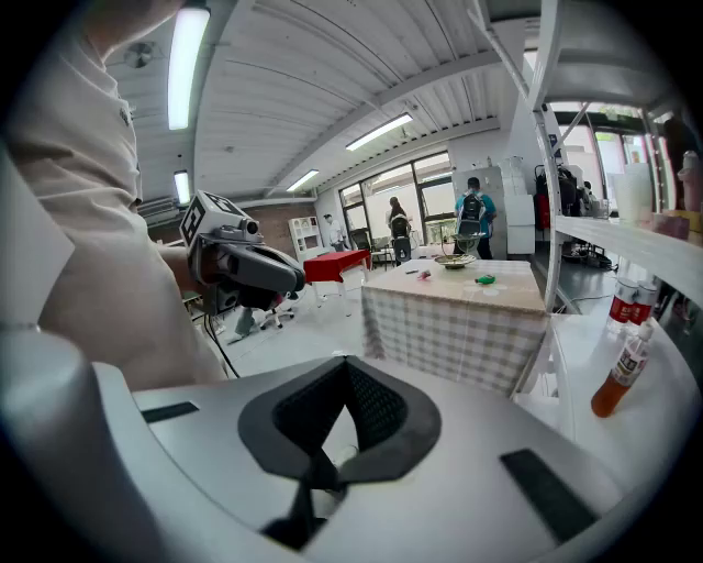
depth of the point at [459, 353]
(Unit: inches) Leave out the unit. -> 23.2
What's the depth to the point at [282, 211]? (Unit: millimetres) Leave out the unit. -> 5095
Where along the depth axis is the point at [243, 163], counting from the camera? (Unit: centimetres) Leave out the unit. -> 255.9
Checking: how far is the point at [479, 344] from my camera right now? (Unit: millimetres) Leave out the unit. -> 514
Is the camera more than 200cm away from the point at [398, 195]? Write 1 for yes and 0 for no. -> 1
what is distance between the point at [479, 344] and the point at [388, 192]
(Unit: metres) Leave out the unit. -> 4.652
